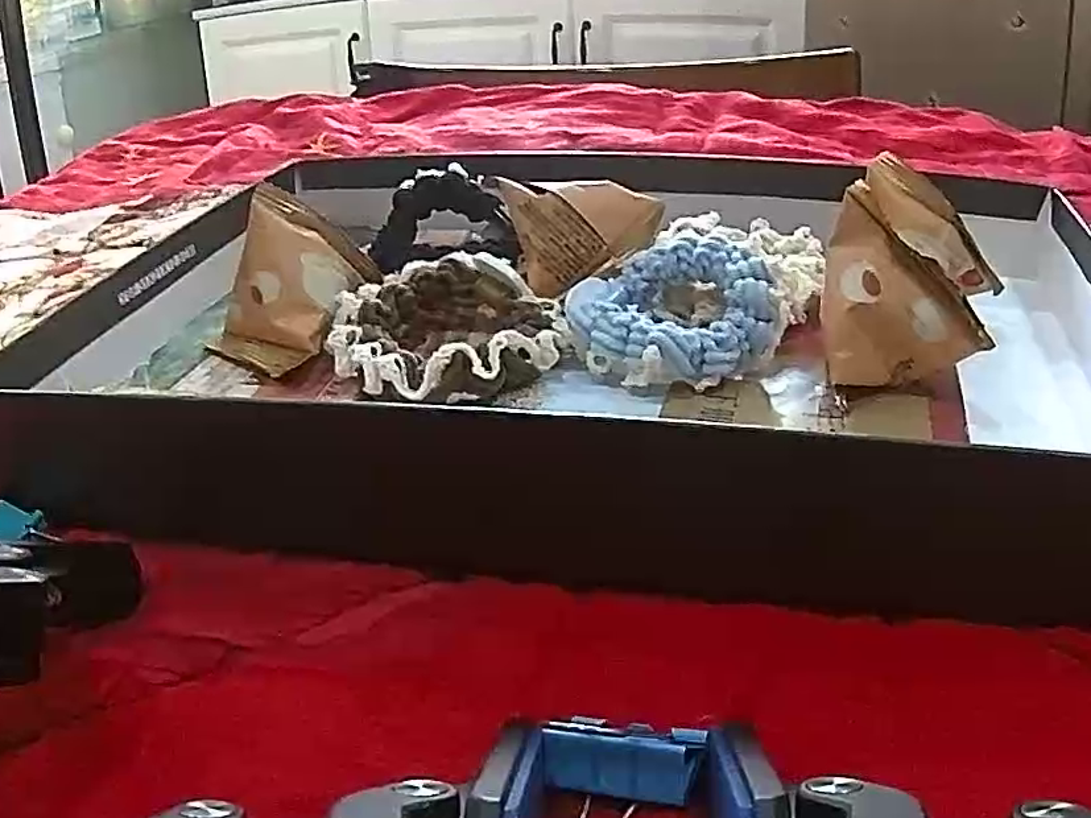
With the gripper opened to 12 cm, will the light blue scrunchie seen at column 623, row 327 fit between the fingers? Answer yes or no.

yes

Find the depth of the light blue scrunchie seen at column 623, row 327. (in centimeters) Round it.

27

